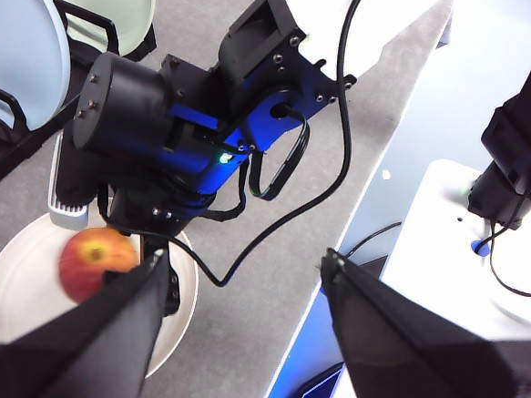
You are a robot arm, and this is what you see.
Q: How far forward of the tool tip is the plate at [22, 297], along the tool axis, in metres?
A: 0.220 metres.
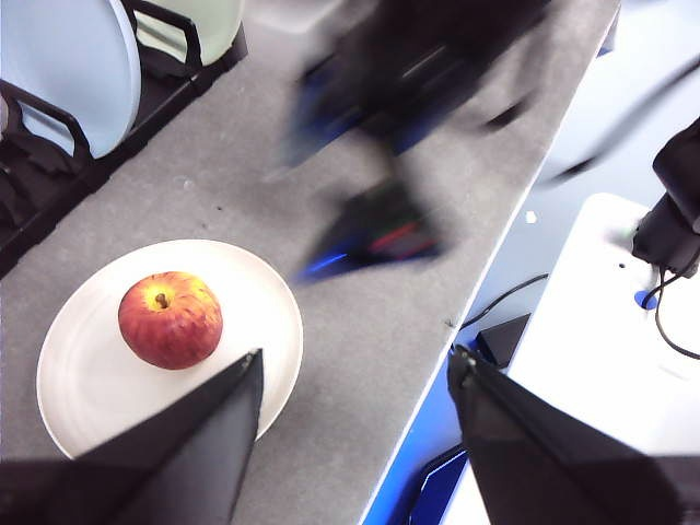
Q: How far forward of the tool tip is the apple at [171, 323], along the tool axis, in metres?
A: 0.197 metres.
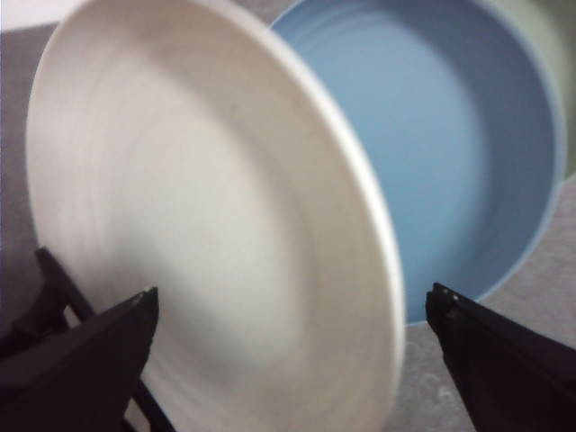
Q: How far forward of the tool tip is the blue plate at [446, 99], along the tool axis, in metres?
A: 0.117 metres.
